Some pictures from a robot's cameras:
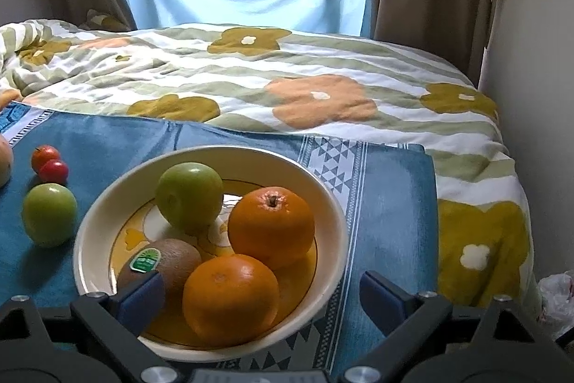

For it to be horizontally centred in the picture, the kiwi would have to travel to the right.
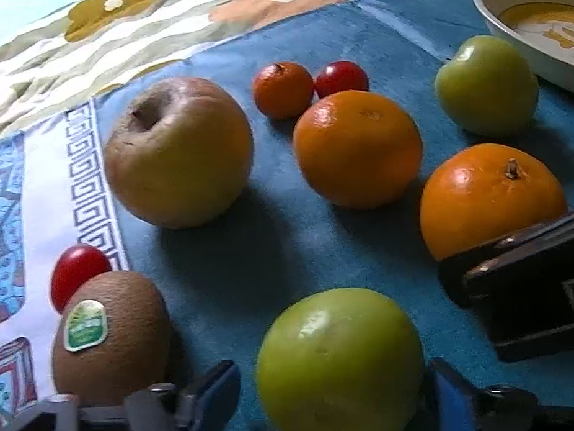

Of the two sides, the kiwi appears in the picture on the left.
